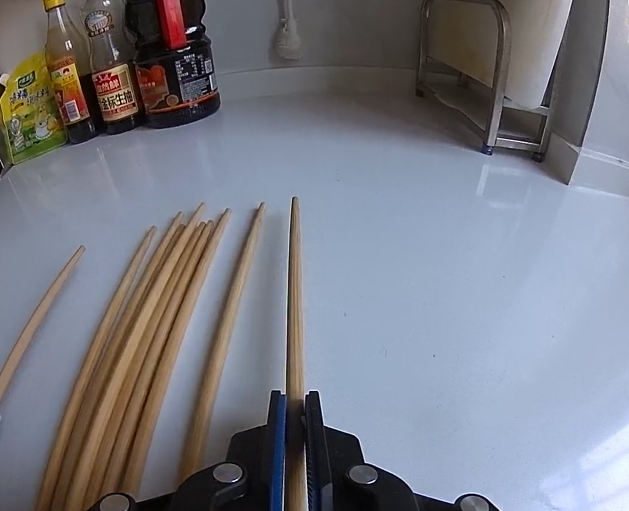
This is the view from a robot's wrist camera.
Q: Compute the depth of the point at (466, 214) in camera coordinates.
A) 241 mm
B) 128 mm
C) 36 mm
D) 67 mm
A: A
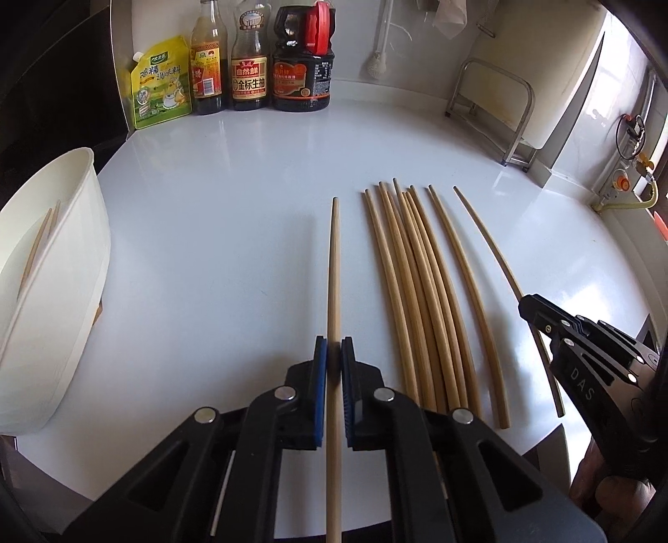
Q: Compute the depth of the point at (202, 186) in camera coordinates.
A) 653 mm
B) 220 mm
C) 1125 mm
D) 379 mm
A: B
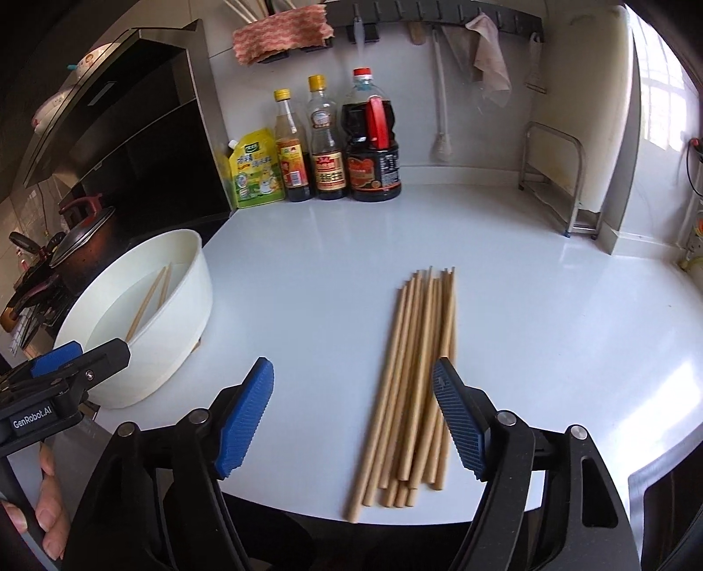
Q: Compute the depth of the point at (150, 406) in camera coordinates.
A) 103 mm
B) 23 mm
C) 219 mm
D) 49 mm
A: C
